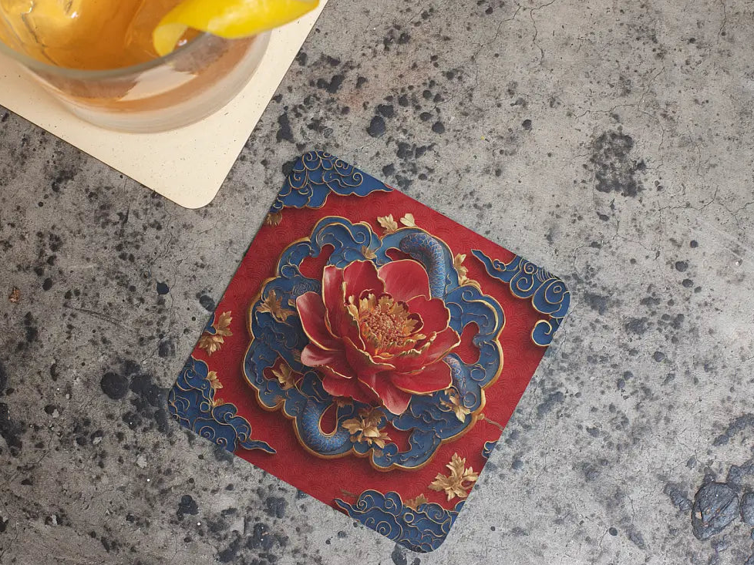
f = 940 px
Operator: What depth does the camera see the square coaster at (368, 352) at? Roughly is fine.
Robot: 0.30 m.
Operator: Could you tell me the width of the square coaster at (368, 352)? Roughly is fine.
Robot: 0.11 m.
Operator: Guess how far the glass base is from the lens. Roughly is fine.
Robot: 0.25 m.
